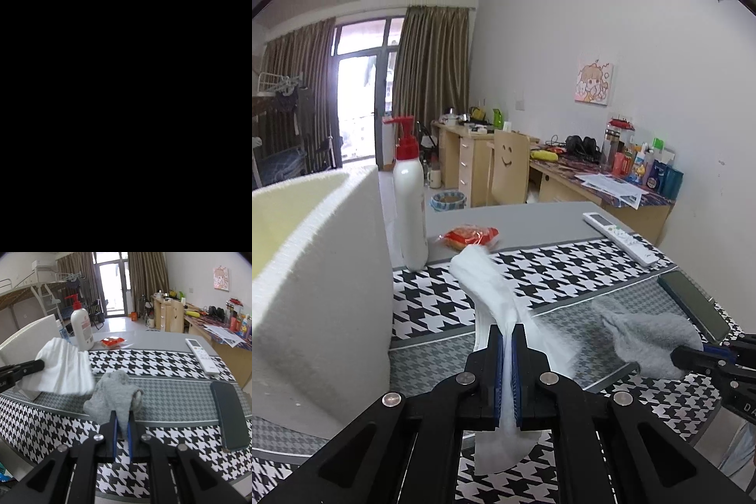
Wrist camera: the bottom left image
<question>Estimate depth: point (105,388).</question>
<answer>141 millimeters.</answer>
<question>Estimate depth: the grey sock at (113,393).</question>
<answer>130 millimeters.</answer>
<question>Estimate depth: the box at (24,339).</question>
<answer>179 millimeters.</answer>
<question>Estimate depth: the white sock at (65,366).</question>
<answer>186 millimeters.</answer>
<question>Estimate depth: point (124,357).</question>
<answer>333 millimeters.</answer>
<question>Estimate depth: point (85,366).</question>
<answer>214 millimeters.</answer>
